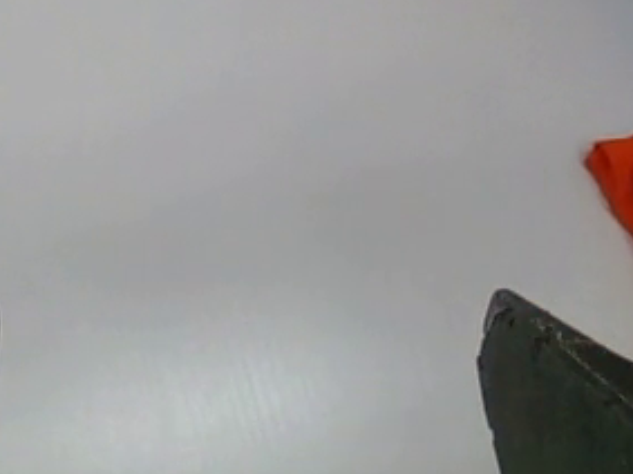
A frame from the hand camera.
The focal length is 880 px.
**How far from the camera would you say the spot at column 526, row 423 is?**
Depth: 12.5 cm.

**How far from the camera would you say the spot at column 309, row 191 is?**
Depth: 41.9 cm.

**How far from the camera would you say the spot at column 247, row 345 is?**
Depth: 37.8 cm.

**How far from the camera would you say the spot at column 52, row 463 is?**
Depth: 32.8 cm.

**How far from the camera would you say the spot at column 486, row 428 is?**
Depth: 41.3 cm.

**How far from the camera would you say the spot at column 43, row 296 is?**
Depth: 34.8 cm.

